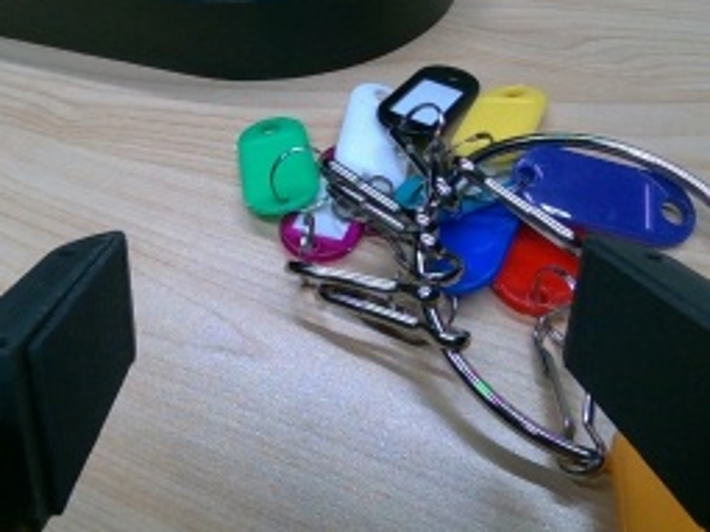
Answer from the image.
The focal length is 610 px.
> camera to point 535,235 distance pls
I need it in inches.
6.0 in
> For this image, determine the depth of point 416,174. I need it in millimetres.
170 mm
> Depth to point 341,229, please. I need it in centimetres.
15.7 cm
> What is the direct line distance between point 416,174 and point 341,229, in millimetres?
29 mm
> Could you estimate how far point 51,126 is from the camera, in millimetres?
199 mm
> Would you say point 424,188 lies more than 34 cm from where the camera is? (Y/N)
N
